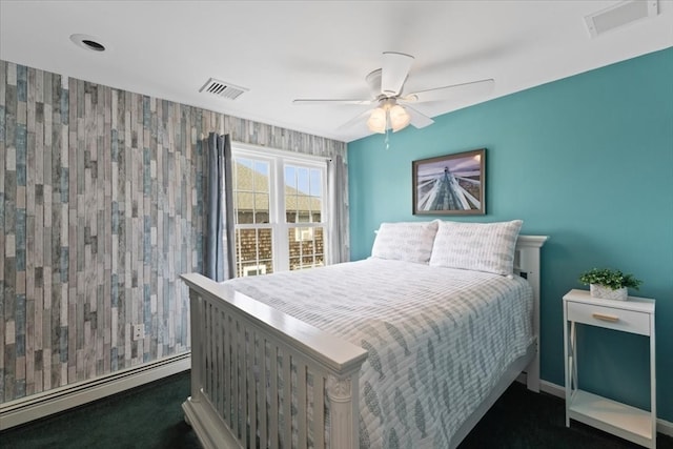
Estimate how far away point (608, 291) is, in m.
1.89
